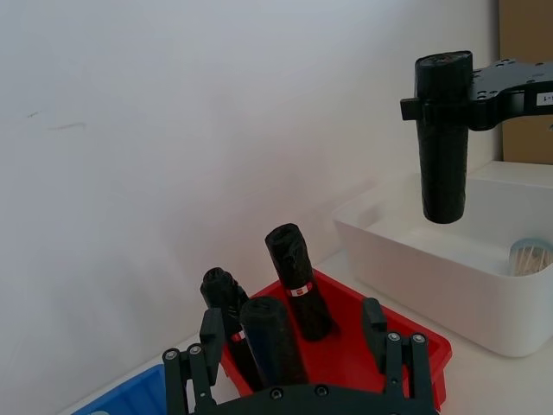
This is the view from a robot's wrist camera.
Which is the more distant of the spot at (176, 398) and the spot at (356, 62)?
spot at (356, 62)
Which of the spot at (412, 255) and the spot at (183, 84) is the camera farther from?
spot at (183, 84)
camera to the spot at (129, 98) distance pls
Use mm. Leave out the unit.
439
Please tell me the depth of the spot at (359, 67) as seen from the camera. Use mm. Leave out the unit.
605
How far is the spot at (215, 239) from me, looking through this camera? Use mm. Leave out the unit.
529
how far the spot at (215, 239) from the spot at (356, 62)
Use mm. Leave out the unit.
392
